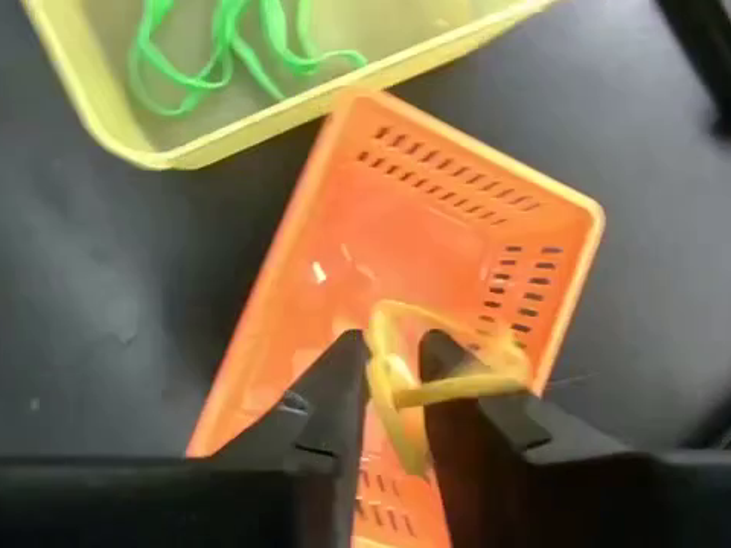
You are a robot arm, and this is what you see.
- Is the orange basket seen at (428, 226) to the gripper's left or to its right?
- Aligning the TCP with the orange basket seen at (428, 226) requires a shift to the right.
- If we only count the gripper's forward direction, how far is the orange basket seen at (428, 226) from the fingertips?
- In the gripper's forward direction, the gap from the tips to the orange basket seen at (428, 226) measures 13.9 centimetres.
